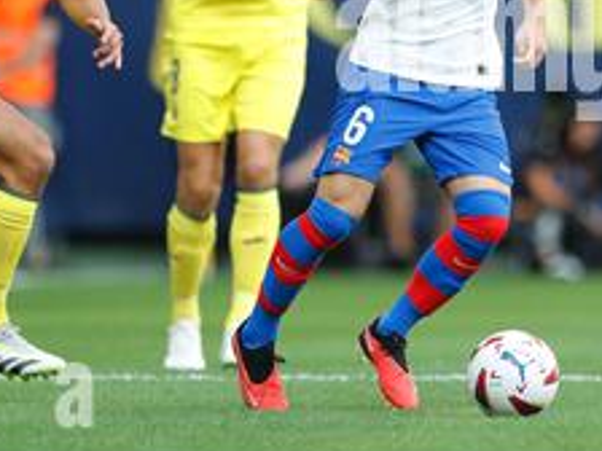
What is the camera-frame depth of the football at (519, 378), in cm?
985.2
